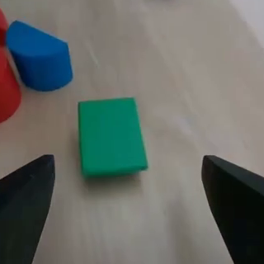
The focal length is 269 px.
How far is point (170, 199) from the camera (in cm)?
13.0
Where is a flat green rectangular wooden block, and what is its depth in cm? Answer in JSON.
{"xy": [111, 136], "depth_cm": 12.5}
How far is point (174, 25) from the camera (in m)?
0.200
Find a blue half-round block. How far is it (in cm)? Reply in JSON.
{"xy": [40, 55], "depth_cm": 14.2}
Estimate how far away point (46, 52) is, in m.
0.143
